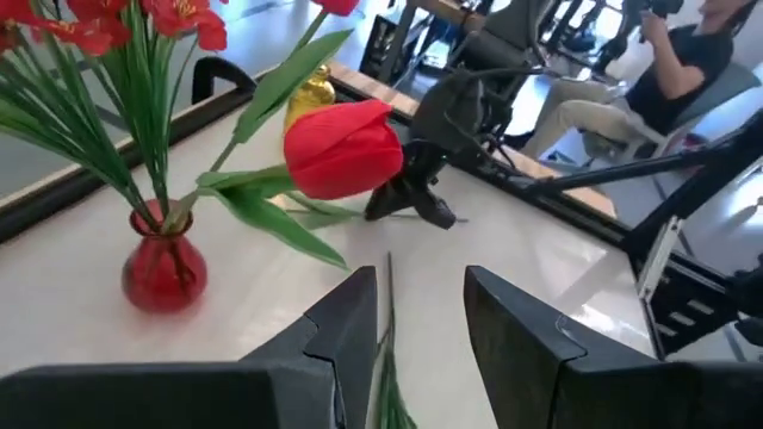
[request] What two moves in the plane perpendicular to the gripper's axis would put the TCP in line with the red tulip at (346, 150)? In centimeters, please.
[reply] 2.4 cm to the left / 3.1 cm up
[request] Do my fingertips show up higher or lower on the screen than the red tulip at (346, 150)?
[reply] lower
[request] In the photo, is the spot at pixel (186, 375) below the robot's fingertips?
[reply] yes
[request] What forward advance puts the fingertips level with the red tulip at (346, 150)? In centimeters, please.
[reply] 3.9 cm
